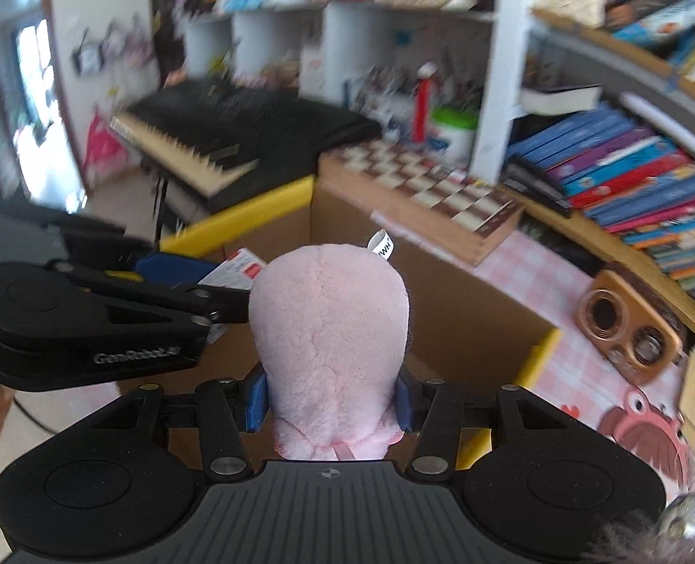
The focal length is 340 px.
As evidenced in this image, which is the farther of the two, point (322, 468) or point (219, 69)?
point (219, 69)

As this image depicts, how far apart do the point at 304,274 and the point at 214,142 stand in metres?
0.611

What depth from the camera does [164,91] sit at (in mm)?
913

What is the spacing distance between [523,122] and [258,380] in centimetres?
57.1

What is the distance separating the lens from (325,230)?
0.315 meters

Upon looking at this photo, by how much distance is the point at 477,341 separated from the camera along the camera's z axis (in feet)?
0.769

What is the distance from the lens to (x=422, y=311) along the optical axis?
0.266 m

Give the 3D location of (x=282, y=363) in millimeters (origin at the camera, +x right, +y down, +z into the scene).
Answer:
(-22, 27, 111)

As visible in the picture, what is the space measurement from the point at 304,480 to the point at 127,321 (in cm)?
7.8

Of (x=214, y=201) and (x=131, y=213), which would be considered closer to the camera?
(x=214, y=201)

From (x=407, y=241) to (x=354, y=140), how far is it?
0.392 meters

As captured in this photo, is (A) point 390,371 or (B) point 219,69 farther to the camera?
(B) point 219,69

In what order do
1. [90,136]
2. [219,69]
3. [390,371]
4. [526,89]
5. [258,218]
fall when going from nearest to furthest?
1. [390,371]
2. [258,218]
3. [526,89]
4. [219,69]
5. [90,136]

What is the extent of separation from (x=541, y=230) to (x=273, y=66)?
0.859 m

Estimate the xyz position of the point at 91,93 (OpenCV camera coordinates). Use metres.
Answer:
(-1.664, -1.261, 1.541)

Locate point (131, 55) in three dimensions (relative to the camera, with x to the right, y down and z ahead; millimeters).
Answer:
(-1405, -1517, 1572)

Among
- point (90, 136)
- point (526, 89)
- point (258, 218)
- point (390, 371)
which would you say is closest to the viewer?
point (390, 371)

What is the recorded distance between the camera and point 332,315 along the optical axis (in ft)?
0.378

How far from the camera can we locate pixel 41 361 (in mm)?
60

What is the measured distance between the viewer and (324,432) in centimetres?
10.2

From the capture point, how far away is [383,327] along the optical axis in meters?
0.117

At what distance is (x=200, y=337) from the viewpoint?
0.360ft

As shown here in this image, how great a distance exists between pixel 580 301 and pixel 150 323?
0.406m
